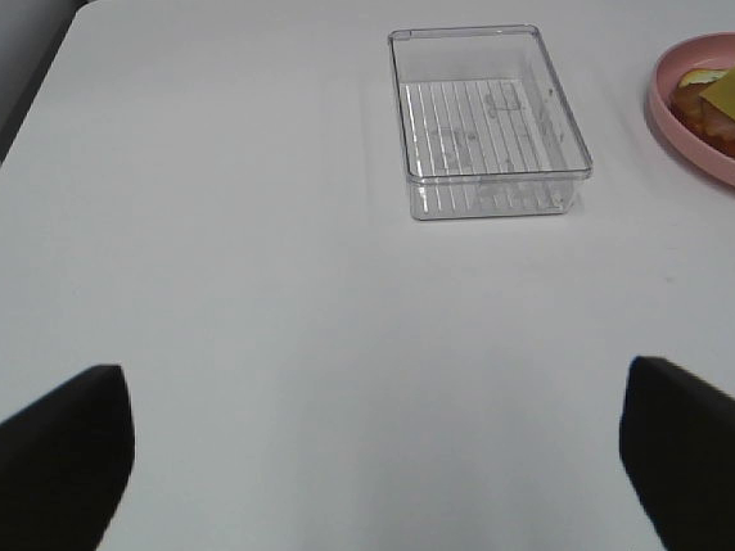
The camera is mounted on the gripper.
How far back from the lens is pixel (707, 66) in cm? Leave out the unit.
57.7
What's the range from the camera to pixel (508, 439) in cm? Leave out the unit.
37.3
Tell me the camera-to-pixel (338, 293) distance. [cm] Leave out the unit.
43.8
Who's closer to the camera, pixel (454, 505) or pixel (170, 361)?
pixel (454, 505)
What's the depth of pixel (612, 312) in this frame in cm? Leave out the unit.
42.7
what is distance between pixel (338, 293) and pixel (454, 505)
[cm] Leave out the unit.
15.6
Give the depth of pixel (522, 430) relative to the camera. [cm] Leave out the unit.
37.7
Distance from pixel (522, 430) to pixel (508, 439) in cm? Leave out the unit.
1.1
